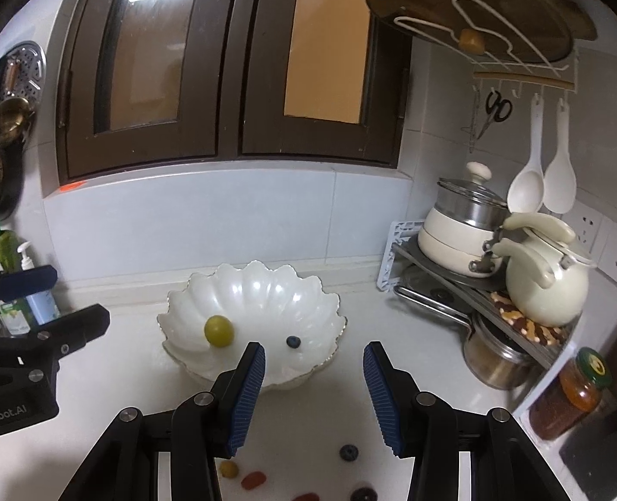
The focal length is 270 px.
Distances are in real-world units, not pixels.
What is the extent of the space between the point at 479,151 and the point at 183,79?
0.581 m

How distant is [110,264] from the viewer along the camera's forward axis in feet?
1.386

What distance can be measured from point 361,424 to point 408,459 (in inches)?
3.21

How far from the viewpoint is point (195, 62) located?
1.228 ft

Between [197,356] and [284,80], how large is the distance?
0.511 meters

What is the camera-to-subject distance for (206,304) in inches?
17.62

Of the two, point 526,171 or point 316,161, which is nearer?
point 526,171

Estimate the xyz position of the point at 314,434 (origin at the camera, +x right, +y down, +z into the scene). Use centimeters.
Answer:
(0.7, 22.6, 27.3)

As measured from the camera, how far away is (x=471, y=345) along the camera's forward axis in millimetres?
377

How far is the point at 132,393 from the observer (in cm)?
28.0

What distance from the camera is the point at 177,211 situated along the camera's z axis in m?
0.432

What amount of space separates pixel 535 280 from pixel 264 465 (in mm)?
397

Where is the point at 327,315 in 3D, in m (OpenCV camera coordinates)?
(0.031, 0.104, 0.418)

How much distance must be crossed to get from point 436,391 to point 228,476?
319 mm

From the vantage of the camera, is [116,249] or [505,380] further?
[116,249]

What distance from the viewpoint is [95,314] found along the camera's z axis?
106mm

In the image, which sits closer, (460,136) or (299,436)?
(299,436)

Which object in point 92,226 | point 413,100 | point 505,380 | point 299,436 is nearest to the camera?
point 299,436

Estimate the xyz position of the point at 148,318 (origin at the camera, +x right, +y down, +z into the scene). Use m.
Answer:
(-0.306, 0.122, 0.428)

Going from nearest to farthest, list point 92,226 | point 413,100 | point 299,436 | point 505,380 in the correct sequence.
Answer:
point 299,436 → point 505,380 → point 92,226 → point 413,100

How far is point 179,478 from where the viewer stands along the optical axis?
39 millimetres

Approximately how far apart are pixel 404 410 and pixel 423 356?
0.402 meters

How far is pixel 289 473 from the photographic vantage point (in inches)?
8.71
